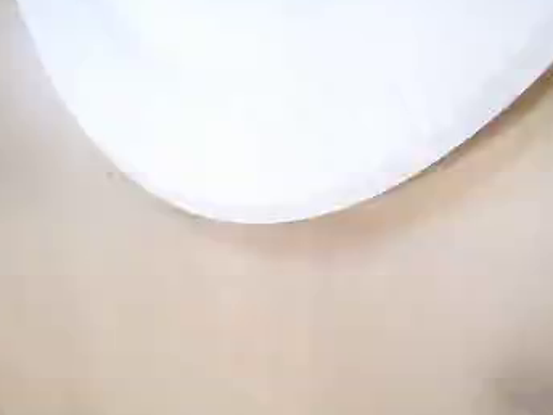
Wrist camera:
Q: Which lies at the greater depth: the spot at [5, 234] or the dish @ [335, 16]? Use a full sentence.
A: In terms of distance to the camera, between the spot at [5, 234] and the dish @ [335, 16] the larger belongs to the spot at [5, 234].
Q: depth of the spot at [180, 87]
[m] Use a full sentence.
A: The camera sees the spot at [180, 87] at a depth of 0.141 meters.
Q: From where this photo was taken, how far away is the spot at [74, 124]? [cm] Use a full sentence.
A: The camera sees the spot at [74, 124] at a depth of 18.2 centimeters.
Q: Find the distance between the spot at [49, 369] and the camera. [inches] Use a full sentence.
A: The camera sees the spot at [49, 369] at a depth of 9.3 inches.
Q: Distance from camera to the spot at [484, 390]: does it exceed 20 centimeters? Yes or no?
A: No
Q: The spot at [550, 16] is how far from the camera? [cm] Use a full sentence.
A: The depth of the spot at [550, 16] is 9.2 centimeters.
